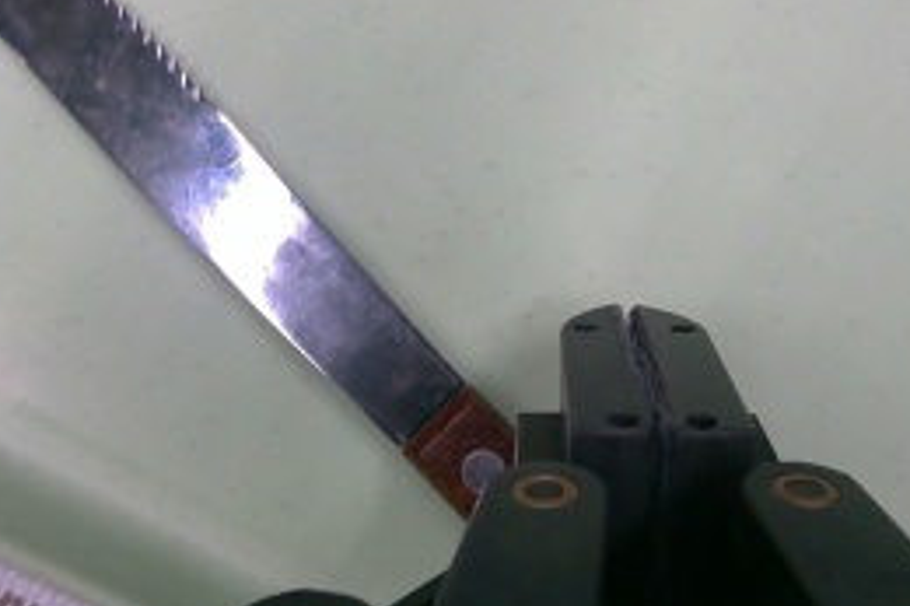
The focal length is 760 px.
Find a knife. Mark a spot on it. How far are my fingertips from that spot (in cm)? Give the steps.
Where the fingertips would meet: at (643, 446), depth ≈ 11.2 cm
Knife: at (96, 61), depth ≈ 9.9 cm
Forward = object depth - fingertip depth = 9.9 - 11.2 = -1.3 cm
Right of the fingertips ≈ -7.3 cm
Down from the fingertips ≈ -5.2 cm
Total distance = √(forward² + right² + down²) = √((-1.3)² + (-7.3)² + (-5.2)²) = 9.1 cm
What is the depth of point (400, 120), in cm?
10.3
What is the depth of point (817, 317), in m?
0.109
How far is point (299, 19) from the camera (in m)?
0.101
